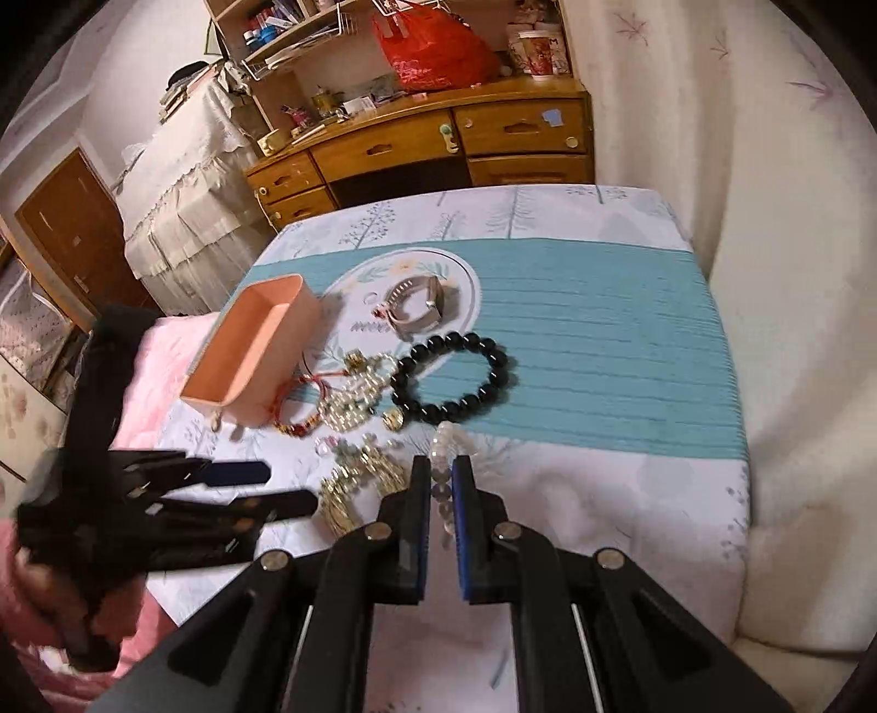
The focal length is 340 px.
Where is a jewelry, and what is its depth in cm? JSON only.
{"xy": [427, 414], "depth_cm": 24.7}
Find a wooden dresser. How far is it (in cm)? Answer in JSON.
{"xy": [519, 129], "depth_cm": 66.5}
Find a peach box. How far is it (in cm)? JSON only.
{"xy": [239, 360], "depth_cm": 37.1}
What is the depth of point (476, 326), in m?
0.293
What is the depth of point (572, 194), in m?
0.372
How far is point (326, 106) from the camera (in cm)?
104.3
